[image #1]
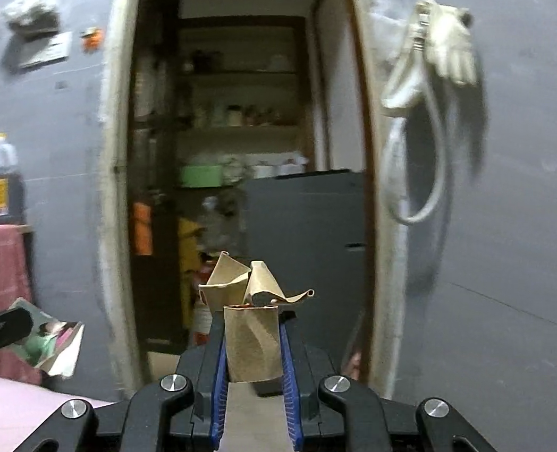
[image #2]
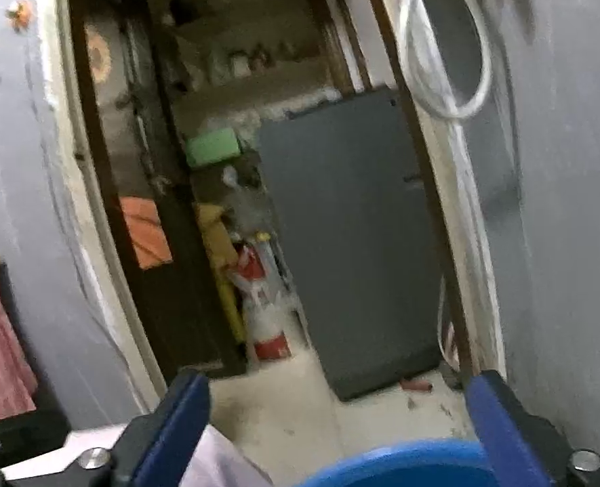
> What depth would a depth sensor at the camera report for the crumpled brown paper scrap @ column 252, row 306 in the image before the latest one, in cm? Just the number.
11.4
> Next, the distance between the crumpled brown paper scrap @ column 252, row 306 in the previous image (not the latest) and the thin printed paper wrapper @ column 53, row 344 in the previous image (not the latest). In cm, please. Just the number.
13.7
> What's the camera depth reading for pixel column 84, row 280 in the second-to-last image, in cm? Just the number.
71.0
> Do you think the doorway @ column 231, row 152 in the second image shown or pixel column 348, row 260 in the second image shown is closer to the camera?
pixel column 348, row 260 in the second image shown
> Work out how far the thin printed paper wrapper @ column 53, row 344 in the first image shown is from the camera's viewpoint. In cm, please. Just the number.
15.2
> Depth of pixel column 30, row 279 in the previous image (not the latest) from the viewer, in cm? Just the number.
67.7
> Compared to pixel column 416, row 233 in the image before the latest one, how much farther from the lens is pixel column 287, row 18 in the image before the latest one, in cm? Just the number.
115.4
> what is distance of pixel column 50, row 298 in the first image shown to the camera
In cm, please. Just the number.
69.1
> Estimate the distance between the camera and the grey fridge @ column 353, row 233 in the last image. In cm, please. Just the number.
113.1
